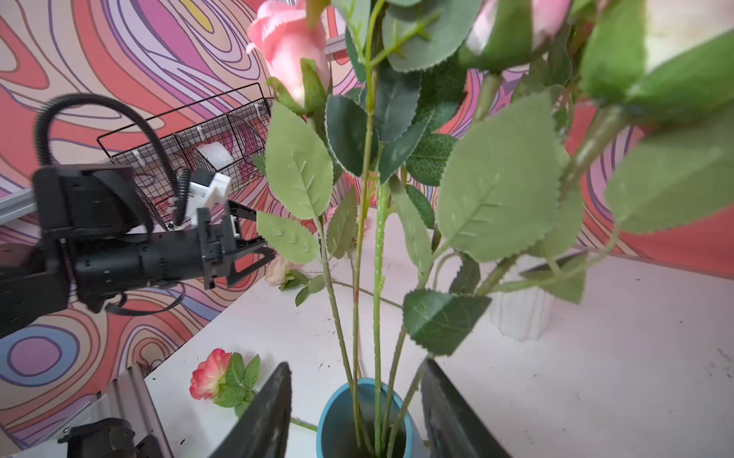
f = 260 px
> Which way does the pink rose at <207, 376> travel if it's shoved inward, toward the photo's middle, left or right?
right
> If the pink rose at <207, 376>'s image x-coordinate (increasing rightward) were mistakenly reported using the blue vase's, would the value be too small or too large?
too large
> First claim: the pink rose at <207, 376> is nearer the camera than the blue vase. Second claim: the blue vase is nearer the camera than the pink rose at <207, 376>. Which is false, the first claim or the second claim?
the first claim
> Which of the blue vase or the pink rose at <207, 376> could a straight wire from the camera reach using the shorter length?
the blue vase
